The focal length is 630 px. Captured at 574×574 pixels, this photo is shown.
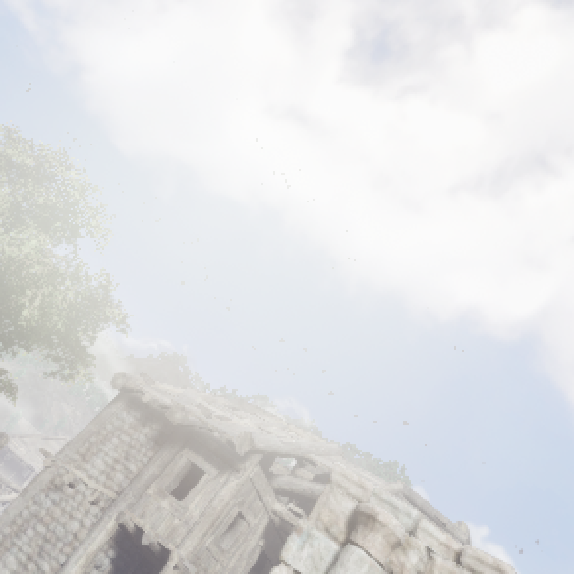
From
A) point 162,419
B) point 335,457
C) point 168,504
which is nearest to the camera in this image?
point 168,504

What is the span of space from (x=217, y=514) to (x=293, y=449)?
10.3 feet

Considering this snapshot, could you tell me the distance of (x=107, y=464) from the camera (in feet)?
62.3

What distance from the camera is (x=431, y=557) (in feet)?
30.2

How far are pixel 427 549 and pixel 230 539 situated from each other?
10.5 m

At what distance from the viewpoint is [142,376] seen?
20792mm

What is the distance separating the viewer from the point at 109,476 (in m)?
18.7

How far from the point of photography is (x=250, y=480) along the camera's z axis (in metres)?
18.5

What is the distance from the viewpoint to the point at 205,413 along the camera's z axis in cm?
1941

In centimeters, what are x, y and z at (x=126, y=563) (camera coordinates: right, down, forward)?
(-436, 727, 1874)

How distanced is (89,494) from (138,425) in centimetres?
223

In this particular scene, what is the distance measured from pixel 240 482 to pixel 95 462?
4.37 m

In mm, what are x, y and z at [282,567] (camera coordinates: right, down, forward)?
(-67, 3694, 9385)

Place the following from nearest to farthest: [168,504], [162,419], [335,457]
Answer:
[168,504] → [162,419] → [335,457]

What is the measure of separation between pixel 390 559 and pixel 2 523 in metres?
12.9

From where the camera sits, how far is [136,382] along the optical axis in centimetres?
2035

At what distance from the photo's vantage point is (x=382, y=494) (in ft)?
32.0

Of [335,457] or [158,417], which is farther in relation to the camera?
[335,457]

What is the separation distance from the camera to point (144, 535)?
17.3 meters

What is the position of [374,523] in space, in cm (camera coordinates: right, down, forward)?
(118, 310, 921)

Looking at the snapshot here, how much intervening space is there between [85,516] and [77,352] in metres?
6.46

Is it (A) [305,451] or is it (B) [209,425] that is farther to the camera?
(A) [305,451]
